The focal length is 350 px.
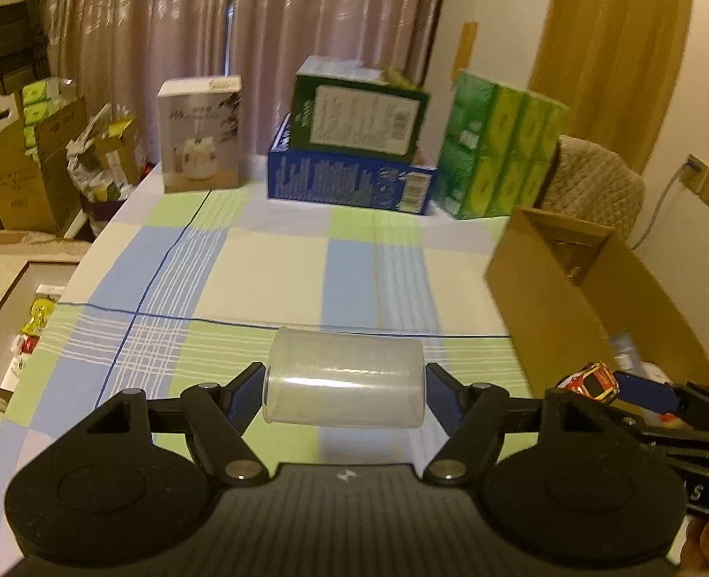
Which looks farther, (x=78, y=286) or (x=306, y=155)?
(x=306, y=155)

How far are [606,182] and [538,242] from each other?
611 millimetres

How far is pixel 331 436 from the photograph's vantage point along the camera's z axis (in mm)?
294

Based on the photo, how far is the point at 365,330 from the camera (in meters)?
0.40

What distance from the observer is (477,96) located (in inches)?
19.14

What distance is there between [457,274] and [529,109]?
0.34 metres

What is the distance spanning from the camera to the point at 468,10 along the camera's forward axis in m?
0.82

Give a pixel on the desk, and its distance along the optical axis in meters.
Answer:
[271, 264], 0.451 meters

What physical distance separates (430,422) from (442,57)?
4.192 feet

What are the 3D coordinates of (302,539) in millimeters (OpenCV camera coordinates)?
(-8, 39, 43)

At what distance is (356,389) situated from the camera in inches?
5.45

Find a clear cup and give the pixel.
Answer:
(343, 383)

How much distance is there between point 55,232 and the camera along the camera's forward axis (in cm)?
81.0

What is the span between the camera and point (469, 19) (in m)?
0.82

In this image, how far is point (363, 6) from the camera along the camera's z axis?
3.506ft

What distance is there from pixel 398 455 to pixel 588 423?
248mm

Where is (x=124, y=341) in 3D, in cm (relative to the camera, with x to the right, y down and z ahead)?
(-25.0, 5.8, 31.9)

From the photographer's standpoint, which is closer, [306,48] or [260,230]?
[260,230]

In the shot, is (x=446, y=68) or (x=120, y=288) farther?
(x=446, y=68)
